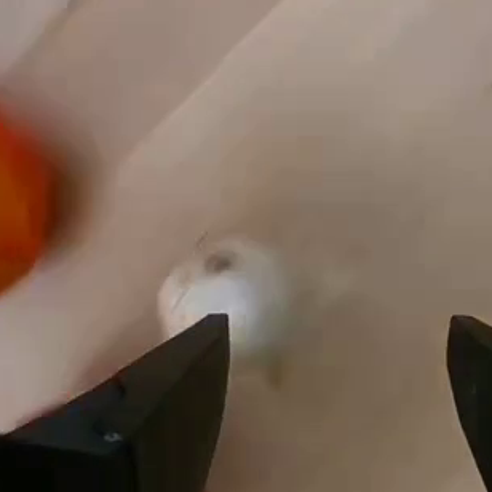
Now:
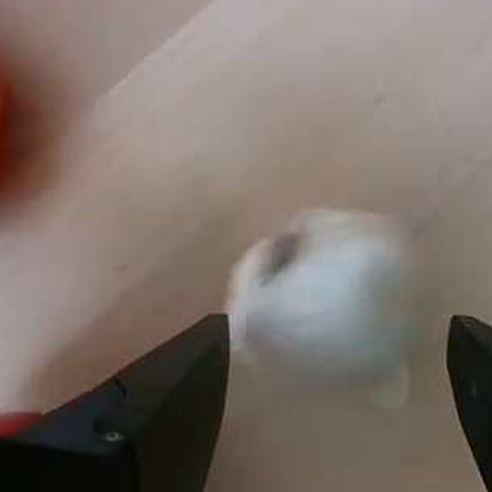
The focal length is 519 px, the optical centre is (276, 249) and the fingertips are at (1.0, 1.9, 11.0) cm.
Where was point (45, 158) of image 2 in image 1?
[85, 213]
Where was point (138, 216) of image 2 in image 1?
[158, 248]
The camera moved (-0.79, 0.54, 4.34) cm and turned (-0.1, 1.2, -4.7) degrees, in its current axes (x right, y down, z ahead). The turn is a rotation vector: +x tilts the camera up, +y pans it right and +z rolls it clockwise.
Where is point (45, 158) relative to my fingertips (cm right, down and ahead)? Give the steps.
Match in image 1: (85, 213)
Lens distortion: small
With the camera's turn undone = (85, 213) rotated by (0.1, -1.2, 4.7) degrees = (76, 196)
Shift in y = 196 - 158 = 38 px
Pixels from centre = 196 - 249 = -53 px
Depth = (focal length × move down - pixels from centre × move ahead) / shift = (519 × 0.54 - (-53) × 4.34) / 38 = (280.26 - (-230.02)) / 38 = 510.28 / 38 = 13.4 cm
Right of the camera = (x - centre x) × depth / focal length = (45 - 276) × 13.4 / 519 = -6.0 cm
Down from the camera = (y - centre y) × depth / focal length = (158 - 249) × 13.4 / 519 = -2.3 cm
Offset = (right, down, depth) - fingertips = (-6.0, -2.3, 13.4) - (1.0, 1.9, 11.0) = (-7.0, -4.2, 2.4) cm
Between the fingers? no
